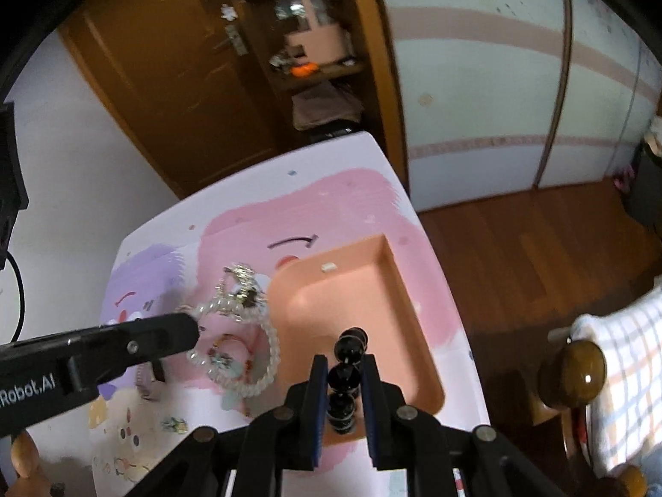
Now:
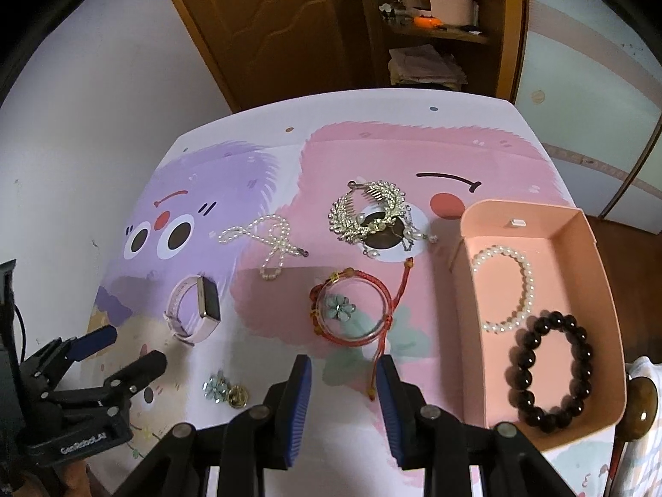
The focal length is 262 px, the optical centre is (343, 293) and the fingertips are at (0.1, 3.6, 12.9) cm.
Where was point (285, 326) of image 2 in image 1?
[198, 378]
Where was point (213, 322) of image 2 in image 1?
[161, 383]
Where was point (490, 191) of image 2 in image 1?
[325, 240]
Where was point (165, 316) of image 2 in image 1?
[135, 386]
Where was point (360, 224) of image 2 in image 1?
[229, 301]
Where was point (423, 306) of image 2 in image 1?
[270, 349]
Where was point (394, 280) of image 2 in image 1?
[252, 335]
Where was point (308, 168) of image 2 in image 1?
[202, 261]
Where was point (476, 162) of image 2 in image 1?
[319, 214]
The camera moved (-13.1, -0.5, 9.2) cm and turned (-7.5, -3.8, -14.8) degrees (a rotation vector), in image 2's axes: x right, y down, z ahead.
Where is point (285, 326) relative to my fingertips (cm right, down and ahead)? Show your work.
In image 1: (198, 378)
Lens distortion: too large to triangulate
Depth by eye ~ 20.8 cm
Right of the camera = (x - centre x) * depth / focal length = (285 - 343) * 20.8 / 262 = -4.6 cm
Down from the camera = (y - centre y) * depth / focal length = (326 - 293) * 20.8 / 262 = 2.6 cm
Offset = (right, down, depth) - fingertips = (-4.6, 2.6, 20.8) - (0.1, 3.6, 12.9) = (-4.7, -1.0, 7.9) cm
Between the fingers? no
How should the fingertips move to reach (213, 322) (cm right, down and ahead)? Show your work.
In image 1: (161, 383)
Lens distortion: too large to triangulate
Depth by eye ~ 21.1 cm
Right of the camera ~ -11.5 cm
Down from the camera ~ 2.5 cm
Offset = (right, down, depth) - fingertips = (-11.5, 2.5, 21.1) - (0.1, 3.6, 12.9) = (-11.6, -1.1, 8.2) cm
Between the fingers? no
